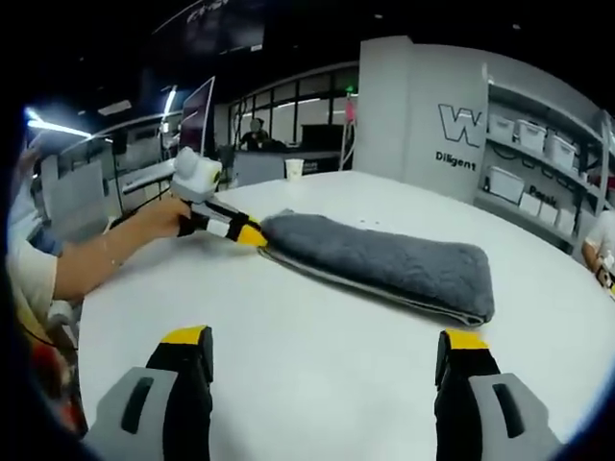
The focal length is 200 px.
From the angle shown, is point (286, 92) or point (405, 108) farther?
point (286, 92)

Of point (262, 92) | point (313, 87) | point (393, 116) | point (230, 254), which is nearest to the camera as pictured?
point (230, 254)

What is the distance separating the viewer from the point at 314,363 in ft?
0.54

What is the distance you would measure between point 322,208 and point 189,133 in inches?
20.22

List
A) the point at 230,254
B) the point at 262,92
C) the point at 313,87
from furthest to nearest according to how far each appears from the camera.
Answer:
the point at 262,92
the point at 313,87
the point at 230,254

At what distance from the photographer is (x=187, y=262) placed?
0.29 m

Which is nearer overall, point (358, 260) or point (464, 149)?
point (358, 260)

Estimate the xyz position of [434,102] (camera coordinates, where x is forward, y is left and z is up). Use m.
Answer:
(1.755, -1.415, 1.670)

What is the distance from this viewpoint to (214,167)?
0.27 meters

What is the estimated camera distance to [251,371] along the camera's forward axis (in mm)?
151

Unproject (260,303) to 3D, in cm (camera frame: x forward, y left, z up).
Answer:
(23.1, 6.9, -7.7)

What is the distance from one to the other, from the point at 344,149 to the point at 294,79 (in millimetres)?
2518

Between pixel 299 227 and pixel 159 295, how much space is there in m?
0.24

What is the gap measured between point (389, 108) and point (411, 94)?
0.37 meters

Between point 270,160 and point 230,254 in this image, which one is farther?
point 270,160

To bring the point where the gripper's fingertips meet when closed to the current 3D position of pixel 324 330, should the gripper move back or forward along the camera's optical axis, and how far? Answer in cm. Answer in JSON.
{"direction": "forward", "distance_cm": 7.3}

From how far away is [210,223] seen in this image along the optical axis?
10.79 inches

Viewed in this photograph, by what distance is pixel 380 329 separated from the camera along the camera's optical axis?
0.660 ft

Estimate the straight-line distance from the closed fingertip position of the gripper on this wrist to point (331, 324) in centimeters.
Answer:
8.9

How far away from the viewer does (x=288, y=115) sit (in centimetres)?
399.4

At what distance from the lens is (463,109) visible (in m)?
1.56

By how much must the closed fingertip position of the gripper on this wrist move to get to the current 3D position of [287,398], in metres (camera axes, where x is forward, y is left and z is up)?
(0.003, 0.037, -0.078)

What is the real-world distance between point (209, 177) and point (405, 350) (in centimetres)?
34.1

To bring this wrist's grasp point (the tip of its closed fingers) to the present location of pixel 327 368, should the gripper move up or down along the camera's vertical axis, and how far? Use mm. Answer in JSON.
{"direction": "down", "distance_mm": 64}

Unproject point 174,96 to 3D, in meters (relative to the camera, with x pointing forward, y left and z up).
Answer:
(3.281, 3.764, 3.734)

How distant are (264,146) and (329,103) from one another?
5.625ft

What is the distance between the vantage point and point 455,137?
1786 mm
